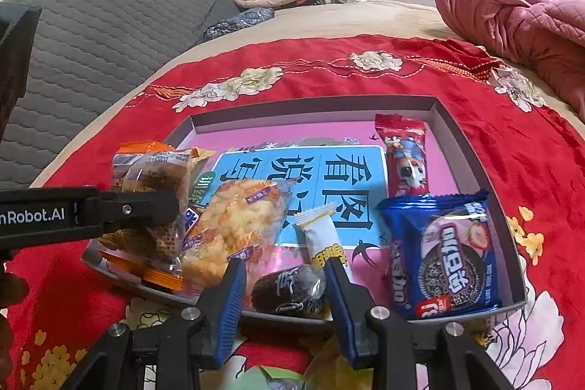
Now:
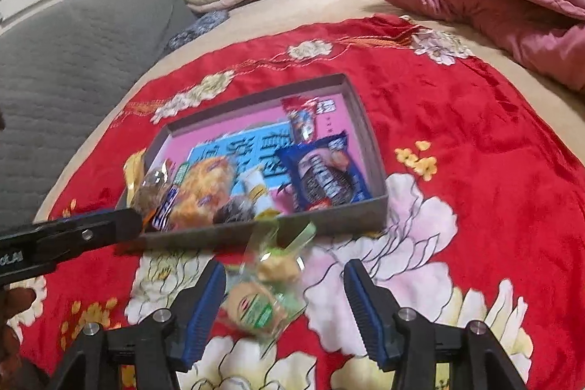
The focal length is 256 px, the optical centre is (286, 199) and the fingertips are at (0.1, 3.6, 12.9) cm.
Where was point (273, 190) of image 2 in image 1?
[348, 251]
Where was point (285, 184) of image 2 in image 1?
[364, 245]
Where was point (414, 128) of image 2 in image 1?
[516, 188]
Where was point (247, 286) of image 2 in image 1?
out of view
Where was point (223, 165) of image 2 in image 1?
[273, 196]
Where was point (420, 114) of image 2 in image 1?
[521, 172]
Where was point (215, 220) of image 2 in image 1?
[258, 296]
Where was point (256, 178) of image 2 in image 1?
[328, 230]
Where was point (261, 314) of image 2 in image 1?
out of view
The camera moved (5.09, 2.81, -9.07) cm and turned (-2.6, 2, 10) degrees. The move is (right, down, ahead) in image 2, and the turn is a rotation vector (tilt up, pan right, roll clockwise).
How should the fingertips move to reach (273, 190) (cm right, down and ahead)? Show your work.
Match in image 1: (348, 251)
Lens distortion: small
Without the rotation = (348, 251) rotated by (2.6, -2, -10) degrees = (345, 228)
Shift in x = 345 - 273 = 72 px
Pixels from centre = 345 - 286 = 59 px
Depth = (focal length * move right - pixels from centre * move ahead) / shift = (256 * 5.09 - 59 * (-9.07)) / 72 = (1303.04 - (-535.13)) / 72 = 1838.17 / 72 = 25.5 cm
Right of the camera = (x - centre x) * depth / focal length = (273 - 286) * 25.5 / 256 = -1.3 cm
Down from the camera = (y - centre y) * depth / focal length = (190 - 199) * 25.5 / 256 = -0.9 cm
From the fingertips = (right, down, depth) - fingertips = (-1.3, -0.9, 25.5) - (0.1, 3.6, 12.9) = (-1.4, -4.5, 12.6) cm
Between the fingers? no
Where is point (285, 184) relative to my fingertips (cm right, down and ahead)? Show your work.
Match in image 1: (364, 245)
Lens distortion: small
Without the rotation = (364, 245) rotated by (2.6, -2, -10) degrees = (360, 220)
Shift in x = 360 - 285 = 75 px
Pixels from centre = 360 - 286 = 74 px
Depth = (focal length * move right - pixels from centre * move ahead) / shift = (256 * 5.09 - 74 * (-9.07)) / 75 = (1303.04 - (-671.18)) / 75 = 1974.22 / 75 = 26.3 cm
Right of the camera = (x - centre x) * depth / focal length = (285 - 286) * 26.3 / 256 = -0.1 cm
Down from the camera = (y - centre y) * depth / focal length = (184 - 199) * 26.3 / 256 = -1.5 cm
From the fingertips = (right, down, depth) - fingertips = (-0.1, -1.5, 26.3) - (0.1, 3.6, 12.9) = (-0.2, -5.1, 13.4) cm
Between the fingers? no
